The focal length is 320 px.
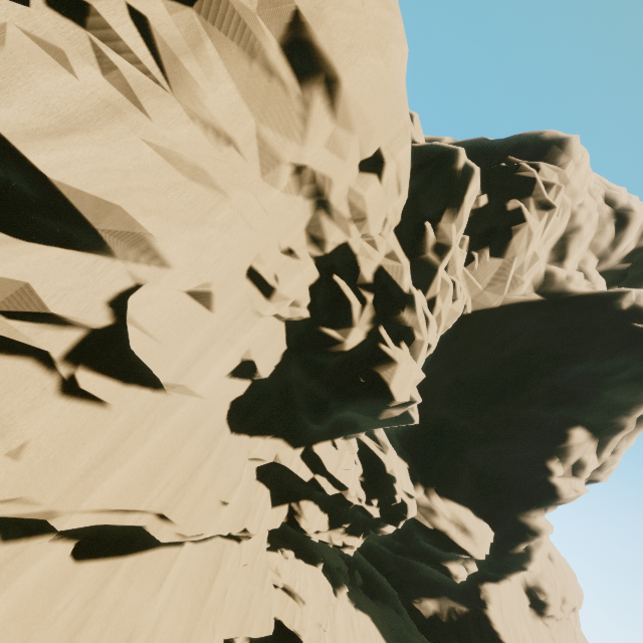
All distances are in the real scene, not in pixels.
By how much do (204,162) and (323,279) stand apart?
18.9ft

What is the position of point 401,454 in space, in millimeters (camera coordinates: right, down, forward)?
(5586, 9310, 22484)

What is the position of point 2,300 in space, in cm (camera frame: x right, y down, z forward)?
(-469, -30, 472)

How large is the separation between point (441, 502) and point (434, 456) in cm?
303

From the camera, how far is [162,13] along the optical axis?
4559 mm

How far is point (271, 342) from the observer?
9.93 m

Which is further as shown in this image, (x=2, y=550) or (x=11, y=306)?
(x=2, y=550)

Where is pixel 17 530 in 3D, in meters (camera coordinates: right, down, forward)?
(-5.87, 4.05, 6.21)

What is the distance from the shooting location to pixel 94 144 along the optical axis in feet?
14.9

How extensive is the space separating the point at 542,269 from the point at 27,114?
82.1ft

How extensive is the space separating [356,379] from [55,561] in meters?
8.41

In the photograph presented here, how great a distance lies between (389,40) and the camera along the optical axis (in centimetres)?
718

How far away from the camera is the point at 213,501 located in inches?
360

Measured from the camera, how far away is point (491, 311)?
21.0 m

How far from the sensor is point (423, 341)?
1220cm

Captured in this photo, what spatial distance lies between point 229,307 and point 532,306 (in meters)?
21.2

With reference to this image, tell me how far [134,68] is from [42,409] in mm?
5922

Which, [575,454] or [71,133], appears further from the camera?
[575,454]

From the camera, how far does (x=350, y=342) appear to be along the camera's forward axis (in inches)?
436

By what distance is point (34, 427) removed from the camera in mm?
5766

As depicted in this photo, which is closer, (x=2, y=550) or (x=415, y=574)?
(x=2, y=550)

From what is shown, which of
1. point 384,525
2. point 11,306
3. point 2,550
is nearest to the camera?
point 11,306

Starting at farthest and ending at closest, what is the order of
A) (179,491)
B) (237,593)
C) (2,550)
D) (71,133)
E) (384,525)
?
(384,525) > (237,593) > (179,491) > (2,550) > (71,133)
